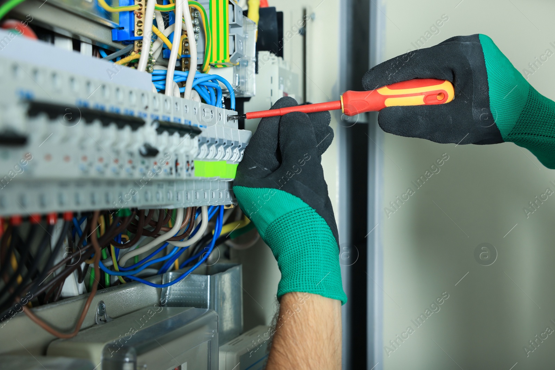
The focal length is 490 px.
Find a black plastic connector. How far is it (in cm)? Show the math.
Location: (83, 114)
Edges: (28, 107), (144, 123)
Span in pixels = √((144 - 28)² + (123 - 107)²) = 117 px
True span ≈ 7.1 cm
Depth = focal length × true span / span in pixels = 490 × 7.1 / 117 = 29.7 cm
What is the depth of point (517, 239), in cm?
52.9
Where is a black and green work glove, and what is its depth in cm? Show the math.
Location: (293, 200)
Edges: (274, 103), (311, 292)
Span in pixels = √((311 - 274)² + (292 - 103)²) = 193 px
True span ≈ 16.6 cm
Depth = focal length × true span / span in pixels = 490 × 16.6 / 193 = 42.1 cm
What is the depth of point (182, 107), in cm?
38.1
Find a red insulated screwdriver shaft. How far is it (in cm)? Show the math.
Location: (374, 98)
Edges: (227, 118), (454, 88)
Span in pixels = √((454 - 227)² + (118 - 88)²) = 229 px
True span ≈ 20.4 cm
Depth = focal length × true span / span in pixels = 490 × 20.4 / 229 = 43.7 cm
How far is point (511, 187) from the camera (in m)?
0.53
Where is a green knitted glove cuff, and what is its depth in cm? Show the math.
Location: (295, 241)
Edges: (244, 186), (343, 304)
Span in pixels = √((343 - 244)² + (304 - 186)²) = 154 px
True span ≈ 13.1 cm
Depth = focal length × true span / span in pixels = 490 × 13.1 / 154 = 41.7 cm
